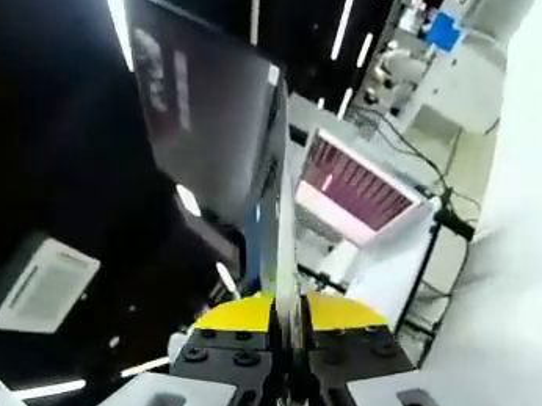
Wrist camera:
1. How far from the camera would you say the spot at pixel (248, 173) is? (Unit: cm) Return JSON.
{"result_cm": 67.8}
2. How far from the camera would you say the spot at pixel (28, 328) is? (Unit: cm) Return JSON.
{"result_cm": 220.7}
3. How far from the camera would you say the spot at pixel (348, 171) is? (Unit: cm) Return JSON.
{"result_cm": 59.0}
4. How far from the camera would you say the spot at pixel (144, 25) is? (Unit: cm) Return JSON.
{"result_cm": 49.9}
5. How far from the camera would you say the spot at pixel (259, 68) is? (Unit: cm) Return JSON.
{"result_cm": 42.2}
